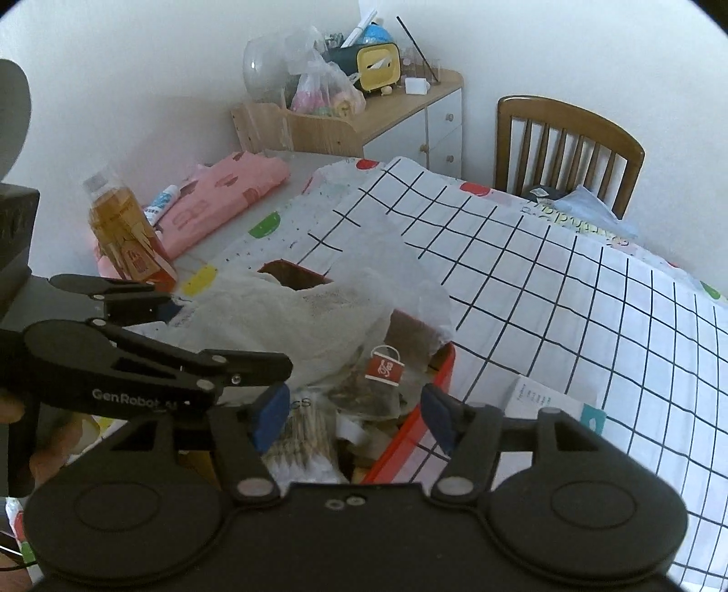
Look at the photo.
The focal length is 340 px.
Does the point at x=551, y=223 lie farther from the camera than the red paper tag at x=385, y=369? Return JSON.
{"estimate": true}
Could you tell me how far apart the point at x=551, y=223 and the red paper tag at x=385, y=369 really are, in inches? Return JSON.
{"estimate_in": 13.0}
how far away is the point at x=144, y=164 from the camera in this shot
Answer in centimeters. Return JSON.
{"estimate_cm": 54.4}
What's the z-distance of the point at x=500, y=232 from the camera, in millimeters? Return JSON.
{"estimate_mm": 373}
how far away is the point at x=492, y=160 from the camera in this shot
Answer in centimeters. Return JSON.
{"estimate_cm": 99.7}
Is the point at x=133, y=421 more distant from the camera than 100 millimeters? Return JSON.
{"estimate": false}
